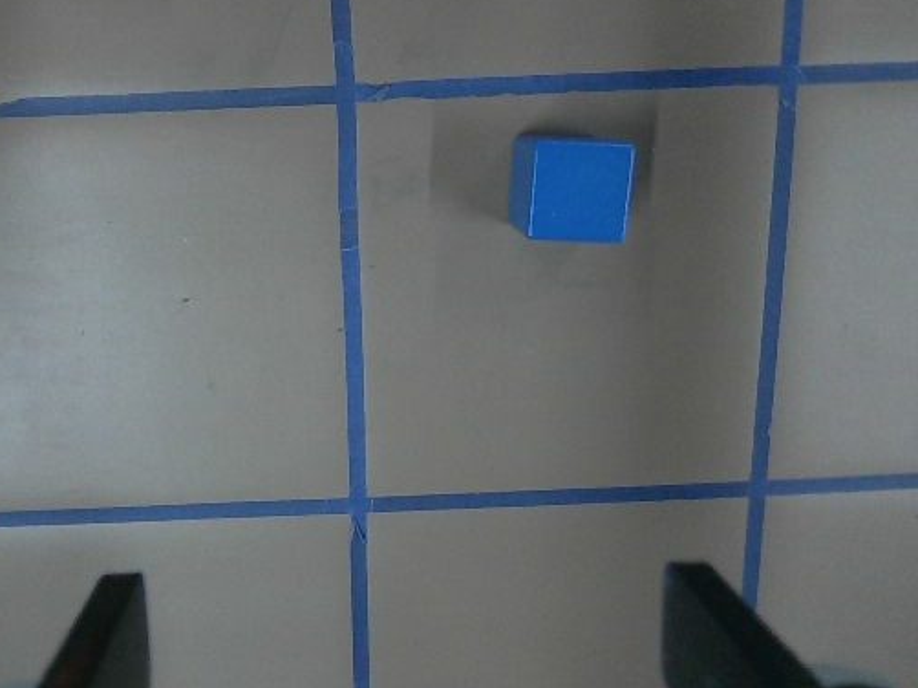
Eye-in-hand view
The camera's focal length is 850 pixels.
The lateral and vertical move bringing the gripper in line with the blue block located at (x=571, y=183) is 10.2 centimeters to the right and 8.1 centimeters up.
